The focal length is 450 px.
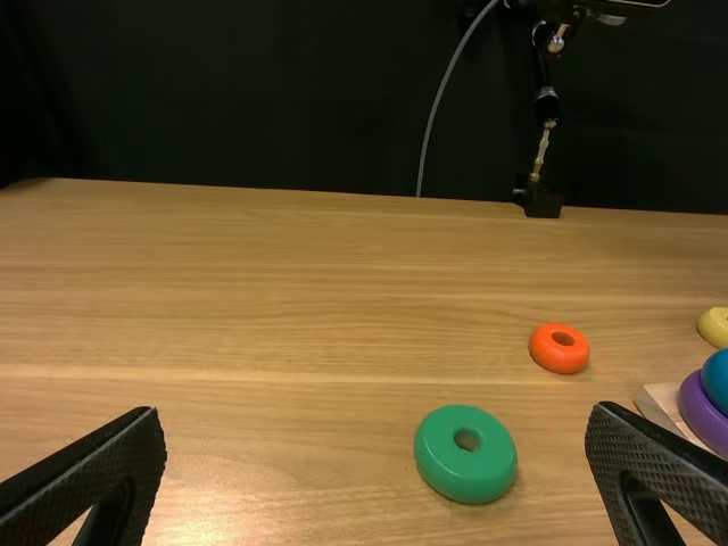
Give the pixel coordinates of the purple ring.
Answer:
[702, 418]

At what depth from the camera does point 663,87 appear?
2.151 feet

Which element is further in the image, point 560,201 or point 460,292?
point 560,201

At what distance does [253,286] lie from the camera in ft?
1.31

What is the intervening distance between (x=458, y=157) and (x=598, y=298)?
1.143 ft

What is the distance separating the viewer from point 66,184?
0.56m

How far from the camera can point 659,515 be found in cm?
6.4

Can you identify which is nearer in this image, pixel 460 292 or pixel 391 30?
pixel 460 292

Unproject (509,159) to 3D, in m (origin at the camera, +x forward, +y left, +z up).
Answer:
(0.701, -0.223, 0.176)

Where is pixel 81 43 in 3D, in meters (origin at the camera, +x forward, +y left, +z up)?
(0.592, 0.386, 0.306)

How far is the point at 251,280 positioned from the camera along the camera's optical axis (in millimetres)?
406

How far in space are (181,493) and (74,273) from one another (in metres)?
0.26

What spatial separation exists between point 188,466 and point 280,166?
0.53 metres

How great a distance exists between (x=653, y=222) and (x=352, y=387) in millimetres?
526

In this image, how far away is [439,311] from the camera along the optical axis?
387 mm

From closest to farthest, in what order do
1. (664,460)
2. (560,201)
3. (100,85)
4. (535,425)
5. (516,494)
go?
1. (664,460)
2. (516,494)
3. (535,425)
4. (560,201)
5. (100,85)

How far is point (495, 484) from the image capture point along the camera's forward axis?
0.23 m

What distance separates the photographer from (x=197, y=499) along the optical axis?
226mm
